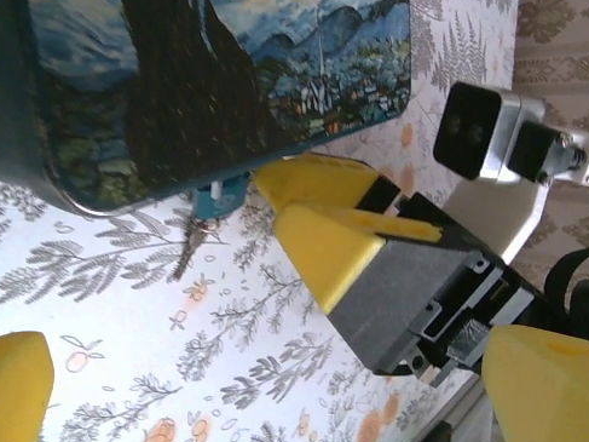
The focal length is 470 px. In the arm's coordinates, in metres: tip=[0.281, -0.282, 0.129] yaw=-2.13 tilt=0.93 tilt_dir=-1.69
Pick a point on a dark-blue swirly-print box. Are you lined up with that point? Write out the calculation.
Dark-blue swirly-print box: at (139, 44)
Spot straight below the gripper: (24, 257)
Offset right in the image ≈ -0.001 m
Offset up in the image ≈ 0.064 m
Image right, in the arm's axes = (cos(yaw), sin(yaw)) = (cos(-2.13), sin(-2.13)) = (-0.531, -0.848)
Image up, in the arm's axes = (-sin(yaw), cos(yaw)) = (0.848, -0.531)
Move = offset right * image right + offset up * image up = -0.001 * (-0.531, -0.848) + 0.064 * (0.848, -0.531) = (0.055, -0.033) m
Target = tip + move = (0.281, -0.282) + (0.055, -0.033) = (0.336, -0.315) m
Length of the move = sqrt(0.055^2 + (-0.033)^2) = 0.064 m
Lined up (within 0.02 m)? 0.064 >= 0.02, so no
